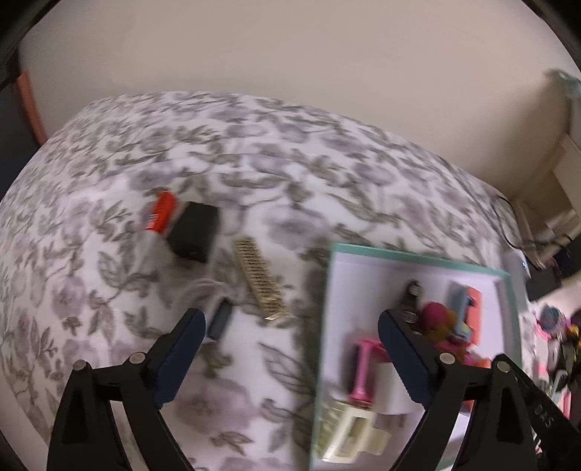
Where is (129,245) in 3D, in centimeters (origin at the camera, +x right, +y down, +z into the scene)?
(-18.0, 0.8, 20.9)

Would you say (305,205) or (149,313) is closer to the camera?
(149,313)

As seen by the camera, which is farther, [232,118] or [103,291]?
[232,118]

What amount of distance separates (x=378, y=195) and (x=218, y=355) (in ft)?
0.876

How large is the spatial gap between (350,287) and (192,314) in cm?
15.7

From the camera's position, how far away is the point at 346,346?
0.181 m

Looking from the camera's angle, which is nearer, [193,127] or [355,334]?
[355,334]

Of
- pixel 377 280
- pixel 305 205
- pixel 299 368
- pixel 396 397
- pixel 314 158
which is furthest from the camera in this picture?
pixel 314 158

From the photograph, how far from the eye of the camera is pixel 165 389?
6.0cm

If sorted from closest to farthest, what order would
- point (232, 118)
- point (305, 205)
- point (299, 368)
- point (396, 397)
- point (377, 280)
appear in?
point (396, 397), point (299, 368), point (377, 280), point (305, 205), point (232, 118)

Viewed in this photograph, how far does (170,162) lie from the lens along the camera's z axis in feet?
0.906

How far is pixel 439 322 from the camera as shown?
167 mm

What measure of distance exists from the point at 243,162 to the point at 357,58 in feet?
1.002

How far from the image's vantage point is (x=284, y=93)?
0.408 meters

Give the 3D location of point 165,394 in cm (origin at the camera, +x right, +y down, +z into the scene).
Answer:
(-4.6, 5.7, 5.9)

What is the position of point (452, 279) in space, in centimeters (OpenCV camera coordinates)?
(20.3, 5.2, 23.0)

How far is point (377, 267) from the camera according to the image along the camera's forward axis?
0.745 ft

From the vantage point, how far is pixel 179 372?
7.2 cm

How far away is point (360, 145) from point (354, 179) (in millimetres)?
97

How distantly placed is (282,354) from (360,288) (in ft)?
0.320

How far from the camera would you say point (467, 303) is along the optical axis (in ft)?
0.641

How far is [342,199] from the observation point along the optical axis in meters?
0.274

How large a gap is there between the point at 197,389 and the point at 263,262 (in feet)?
0.428
